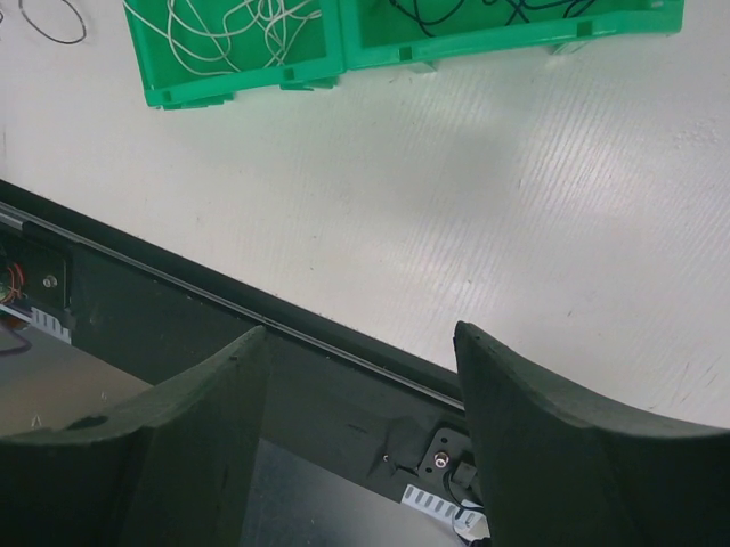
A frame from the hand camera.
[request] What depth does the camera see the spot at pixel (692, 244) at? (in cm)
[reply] 30.0 cm
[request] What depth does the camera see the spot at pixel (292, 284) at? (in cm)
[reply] 40.0 cm
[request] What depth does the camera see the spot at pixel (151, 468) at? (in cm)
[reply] 6.7 cm
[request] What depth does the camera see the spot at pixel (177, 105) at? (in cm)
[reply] 29.8 cm
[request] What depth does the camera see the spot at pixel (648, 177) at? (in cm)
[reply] 29.4 cm
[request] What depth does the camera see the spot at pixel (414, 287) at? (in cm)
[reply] 36.9 cm
